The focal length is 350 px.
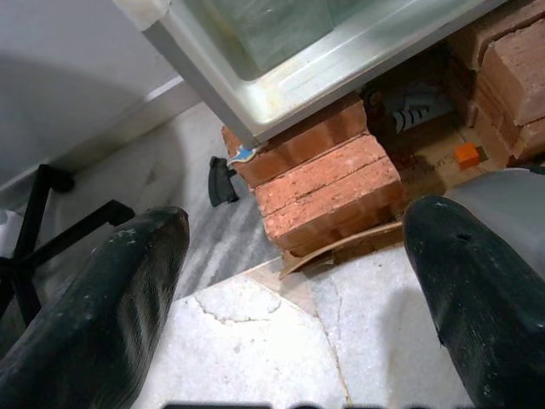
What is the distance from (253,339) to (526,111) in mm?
524

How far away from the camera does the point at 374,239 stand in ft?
1.909

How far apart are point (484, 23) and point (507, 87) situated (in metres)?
0.084

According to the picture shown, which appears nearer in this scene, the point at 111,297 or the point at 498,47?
the point at 111,297

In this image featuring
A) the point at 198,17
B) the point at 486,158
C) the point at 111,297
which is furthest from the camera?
the point at 486,158

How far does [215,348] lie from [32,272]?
55.0 cm

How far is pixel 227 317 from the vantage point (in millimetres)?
651

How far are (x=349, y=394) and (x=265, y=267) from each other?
253mm

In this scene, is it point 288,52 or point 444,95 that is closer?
point 288,52

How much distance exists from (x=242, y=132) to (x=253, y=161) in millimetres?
70

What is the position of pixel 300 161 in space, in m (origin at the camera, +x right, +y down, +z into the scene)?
(0.040, -0.069, 0.533)

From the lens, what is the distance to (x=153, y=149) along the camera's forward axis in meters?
0.922

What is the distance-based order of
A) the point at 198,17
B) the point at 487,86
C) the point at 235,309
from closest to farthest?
the point at 198,17, the point at 487,86, the point at 235,309

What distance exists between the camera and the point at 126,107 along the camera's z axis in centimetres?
88.6

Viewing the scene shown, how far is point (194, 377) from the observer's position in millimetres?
626

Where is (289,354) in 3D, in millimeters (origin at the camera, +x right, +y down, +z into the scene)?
(26, 247, 581)

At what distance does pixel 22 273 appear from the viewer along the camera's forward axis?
32.71 inches

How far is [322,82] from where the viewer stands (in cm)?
43.0

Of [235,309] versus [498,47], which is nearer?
[498,47]

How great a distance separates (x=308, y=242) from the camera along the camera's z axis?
55.1 cm

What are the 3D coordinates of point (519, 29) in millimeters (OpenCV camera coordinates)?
(293, -212, 413)

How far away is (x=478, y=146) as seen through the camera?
0.556 m

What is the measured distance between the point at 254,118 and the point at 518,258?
0.396 m
